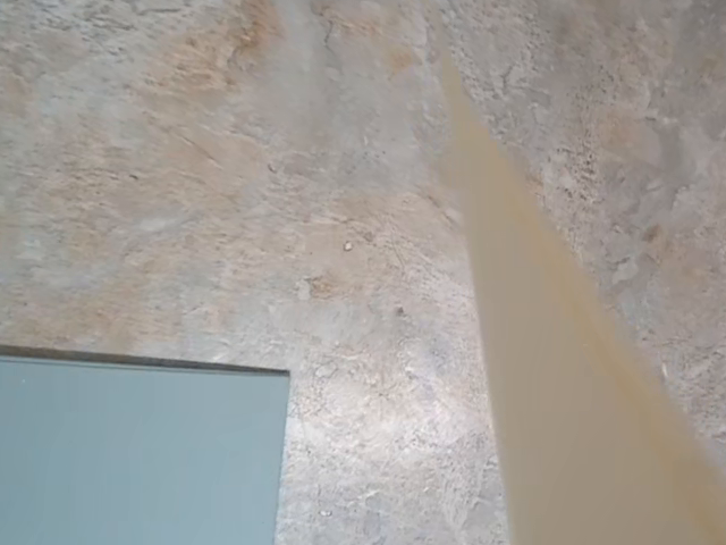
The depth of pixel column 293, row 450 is 22.2 centimetres.
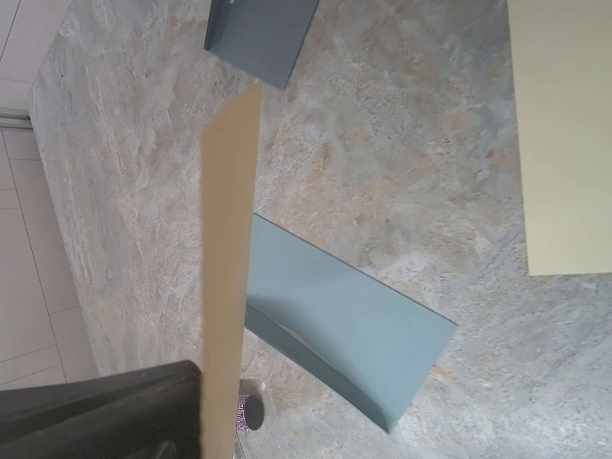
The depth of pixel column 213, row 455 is 7.3 centimetres.
